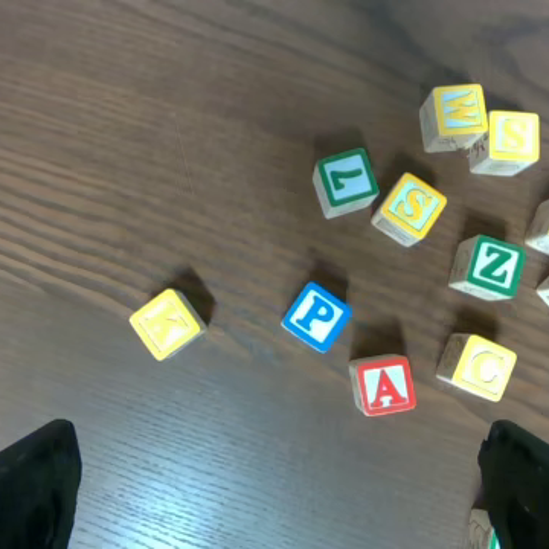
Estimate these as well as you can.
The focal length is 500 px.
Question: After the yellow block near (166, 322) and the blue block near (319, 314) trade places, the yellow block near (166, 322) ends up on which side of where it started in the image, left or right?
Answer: right

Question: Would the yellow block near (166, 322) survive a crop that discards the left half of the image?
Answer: no

